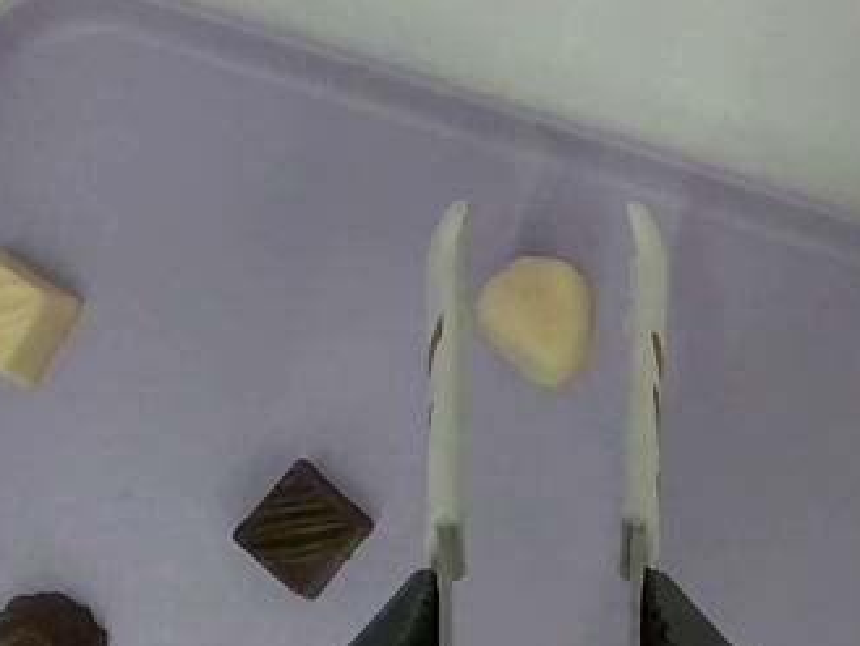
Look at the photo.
with the cream square at (1, 315) as reference, is the dark square at (301, 529) up or down in the image down
For a robot that picked up the cream square at (1, 315), which way would it carry it to reach the dark square at (301, 529), left or right in the frame? right
